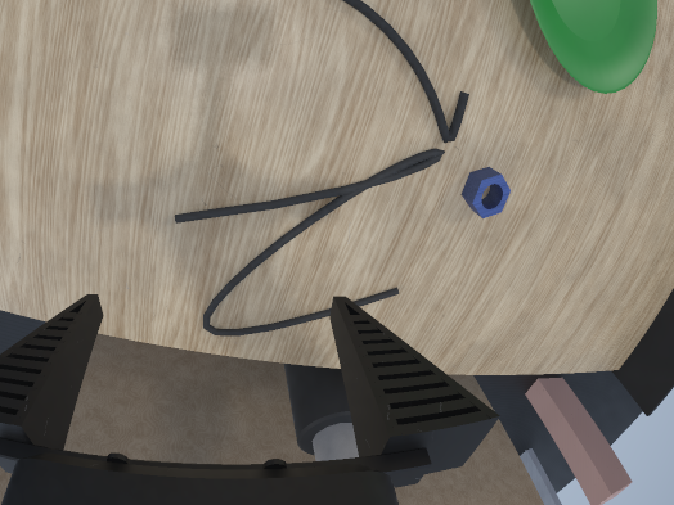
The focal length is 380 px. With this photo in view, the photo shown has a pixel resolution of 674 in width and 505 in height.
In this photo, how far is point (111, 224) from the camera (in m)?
0.227

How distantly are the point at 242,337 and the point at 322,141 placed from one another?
17.0 centimetres

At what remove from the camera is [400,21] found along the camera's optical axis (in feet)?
0.692

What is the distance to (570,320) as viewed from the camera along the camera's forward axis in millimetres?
425

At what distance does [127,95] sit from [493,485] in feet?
2.844

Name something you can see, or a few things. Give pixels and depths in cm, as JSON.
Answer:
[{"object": "nut", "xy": [494, 193], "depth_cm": 28.6}, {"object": "plate", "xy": [591, 7], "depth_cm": 22.8}]

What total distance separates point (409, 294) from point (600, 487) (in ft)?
5.649

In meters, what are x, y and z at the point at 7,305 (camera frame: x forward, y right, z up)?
(0.232, -0.270, -0.047)

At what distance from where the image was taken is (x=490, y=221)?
12.12 inches

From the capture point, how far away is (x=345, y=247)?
0.284 metres

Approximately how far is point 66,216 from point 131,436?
43.2 cm

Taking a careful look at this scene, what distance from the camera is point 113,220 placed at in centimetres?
22.6

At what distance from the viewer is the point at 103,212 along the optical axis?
221mm

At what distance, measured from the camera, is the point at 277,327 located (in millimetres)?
299

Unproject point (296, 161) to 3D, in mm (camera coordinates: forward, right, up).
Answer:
(241, -25, 59)
